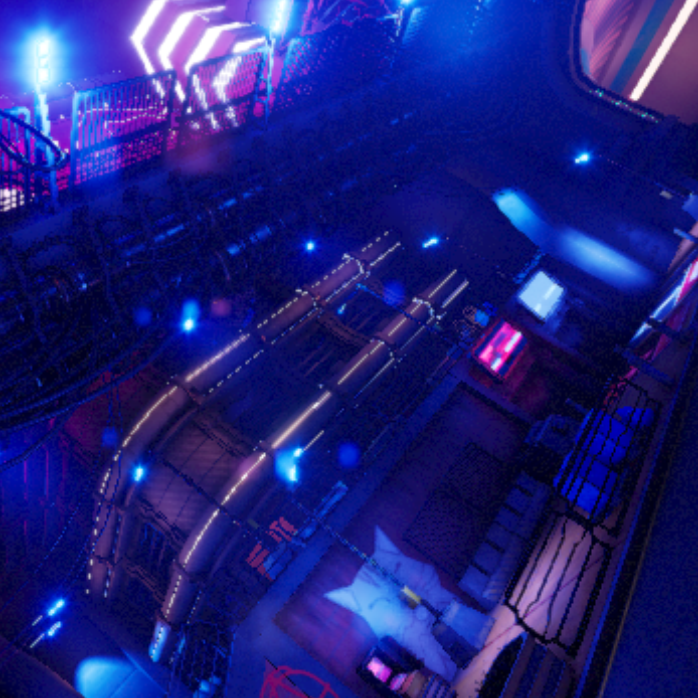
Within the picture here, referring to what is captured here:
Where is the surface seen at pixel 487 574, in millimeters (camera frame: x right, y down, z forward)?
(3563, 6096, 18032)

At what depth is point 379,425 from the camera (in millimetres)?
30376

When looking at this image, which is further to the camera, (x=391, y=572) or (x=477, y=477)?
(x=477, y=477)

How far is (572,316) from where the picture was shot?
31.7 metres

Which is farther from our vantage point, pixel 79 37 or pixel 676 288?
pixel 79 37

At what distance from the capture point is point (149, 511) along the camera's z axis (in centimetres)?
2557

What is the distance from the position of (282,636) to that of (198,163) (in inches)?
460

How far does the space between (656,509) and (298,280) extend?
85.7 ft

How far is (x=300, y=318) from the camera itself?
32.7 meters

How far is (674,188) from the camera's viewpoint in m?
34.8

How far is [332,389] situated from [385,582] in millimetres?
12696

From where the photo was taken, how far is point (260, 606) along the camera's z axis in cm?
1508

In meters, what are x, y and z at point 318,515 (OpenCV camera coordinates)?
(-0.98, 4.92, 18.80)

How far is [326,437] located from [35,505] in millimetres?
15452

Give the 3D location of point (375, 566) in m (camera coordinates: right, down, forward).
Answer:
(0.56, 5.60, 16.67)

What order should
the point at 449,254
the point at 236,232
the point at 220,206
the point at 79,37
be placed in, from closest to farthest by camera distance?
the point at 220,206 → the point at 236,232 → the point at 449,254 → the point at 79,37

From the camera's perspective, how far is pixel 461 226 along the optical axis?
39225 millimetres

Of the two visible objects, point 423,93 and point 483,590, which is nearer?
point 483,590

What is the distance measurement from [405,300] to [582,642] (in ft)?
91.2

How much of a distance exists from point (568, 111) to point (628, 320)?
38.1 ft

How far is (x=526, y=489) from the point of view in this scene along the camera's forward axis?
20.8m

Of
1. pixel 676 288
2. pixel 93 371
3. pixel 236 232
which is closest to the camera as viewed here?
pixel 93 371

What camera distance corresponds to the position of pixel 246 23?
4344 centimetres
